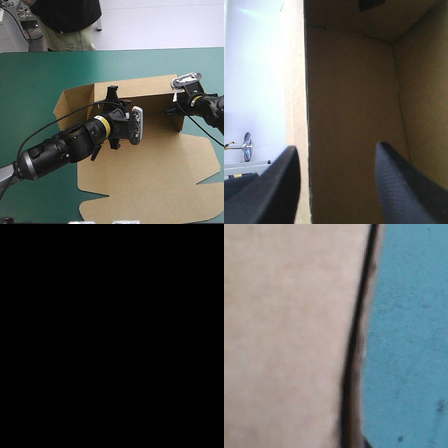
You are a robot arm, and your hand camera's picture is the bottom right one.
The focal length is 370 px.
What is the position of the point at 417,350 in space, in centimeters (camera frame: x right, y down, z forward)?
(6.0, 1.0, 27.8)

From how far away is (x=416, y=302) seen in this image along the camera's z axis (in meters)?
0.292

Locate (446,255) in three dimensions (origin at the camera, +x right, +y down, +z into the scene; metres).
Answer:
(0.089, -0.066, 0.311)

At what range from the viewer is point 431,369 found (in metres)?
0.275

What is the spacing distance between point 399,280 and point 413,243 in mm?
37

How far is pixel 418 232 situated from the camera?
315 mm

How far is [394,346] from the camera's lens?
0.276m

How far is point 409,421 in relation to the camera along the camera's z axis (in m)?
0.259

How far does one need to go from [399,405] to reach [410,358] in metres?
0.037

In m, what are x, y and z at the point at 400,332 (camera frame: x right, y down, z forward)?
(0.048, -0.003, 0.281)

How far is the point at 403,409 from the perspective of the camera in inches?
10.27

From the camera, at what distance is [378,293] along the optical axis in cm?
28.9

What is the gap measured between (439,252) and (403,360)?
0.100 metres

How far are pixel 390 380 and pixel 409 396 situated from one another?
0.016 m

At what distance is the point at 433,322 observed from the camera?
0.288 meters

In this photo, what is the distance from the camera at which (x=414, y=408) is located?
263 mm
